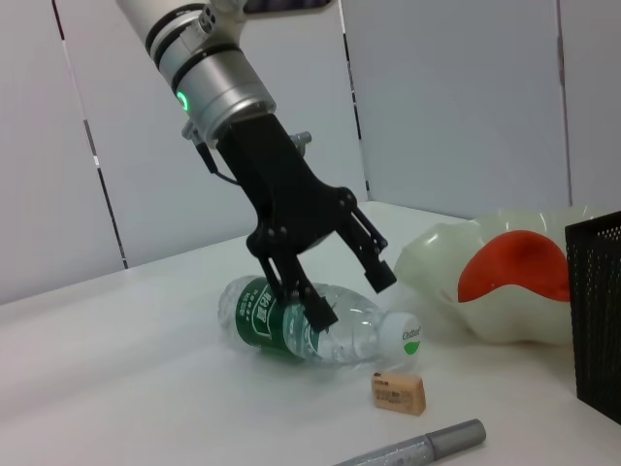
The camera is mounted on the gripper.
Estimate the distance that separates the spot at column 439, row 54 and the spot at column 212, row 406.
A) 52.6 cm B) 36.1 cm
A
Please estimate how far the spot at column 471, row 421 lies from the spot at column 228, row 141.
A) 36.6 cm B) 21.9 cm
B
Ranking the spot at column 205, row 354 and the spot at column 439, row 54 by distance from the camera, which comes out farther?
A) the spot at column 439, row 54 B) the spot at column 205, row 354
A
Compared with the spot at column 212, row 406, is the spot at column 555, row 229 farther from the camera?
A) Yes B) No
A
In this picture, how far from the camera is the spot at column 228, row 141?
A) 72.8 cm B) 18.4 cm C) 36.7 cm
C
